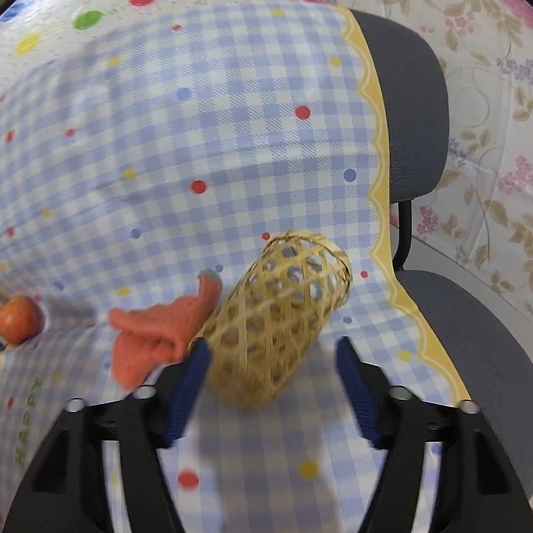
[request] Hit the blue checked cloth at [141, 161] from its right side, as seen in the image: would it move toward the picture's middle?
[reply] no
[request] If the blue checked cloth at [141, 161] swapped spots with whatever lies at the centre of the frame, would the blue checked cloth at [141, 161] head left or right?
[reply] right
